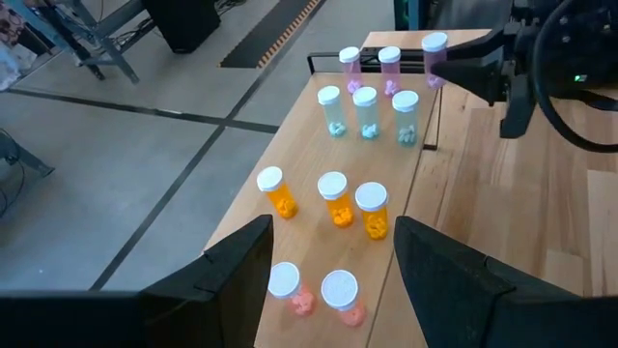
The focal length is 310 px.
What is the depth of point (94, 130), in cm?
271.4
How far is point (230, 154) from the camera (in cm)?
203.9
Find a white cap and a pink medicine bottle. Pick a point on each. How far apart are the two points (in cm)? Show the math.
White cap: pixel (340, 285), depth ≈ 22.4 cm
Pink medicine bottle: pixel (286, 288), depth ≈ 23.4 cm
Difference across the image ≈ 4.0 cm
Depth difference = 23.4 − 22.4 = 1.0 cm
Total distance = √(difference across the image² + depth difference²) = √(4.0² + 1.0²) = 4.1 cm
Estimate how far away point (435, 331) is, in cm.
8.1
